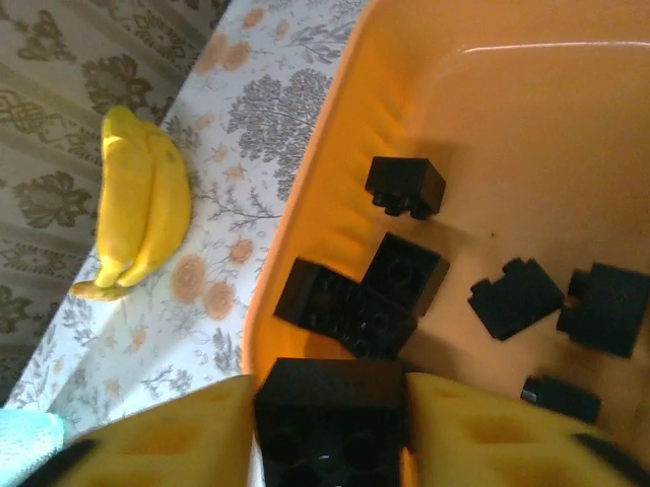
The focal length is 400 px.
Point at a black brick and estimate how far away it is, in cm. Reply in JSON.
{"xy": [325, 407], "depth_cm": 8.1}
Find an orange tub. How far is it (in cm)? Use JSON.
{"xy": [306, 194], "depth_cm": 19.3}
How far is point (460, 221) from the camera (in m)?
0.210
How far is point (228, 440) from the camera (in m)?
0.065
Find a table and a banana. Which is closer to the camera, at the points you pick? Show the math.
Table: pixel (245, 113), depth: about 32.9 cm
Banana: pixel (143, 203), depth: about 29.4 cm
Compare the depths: 29.4 < 32.9
Answer: banana
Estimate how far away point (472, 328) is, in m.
0.194
